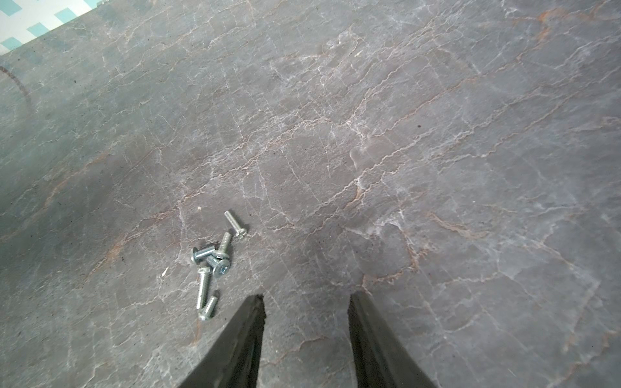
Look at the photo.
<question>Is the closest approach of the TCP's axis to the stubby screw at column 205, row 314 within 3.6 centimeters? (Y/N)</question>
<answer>N</answer>
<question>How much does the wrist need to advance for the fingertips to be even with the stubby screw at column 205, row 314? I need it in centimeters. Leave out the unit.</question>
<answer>2.6</answer>
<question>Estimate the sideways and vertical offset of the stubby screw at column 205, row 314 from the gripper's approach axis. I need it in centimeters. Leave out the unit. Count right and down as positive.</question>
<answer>[-6.4, 4.0]</answer>
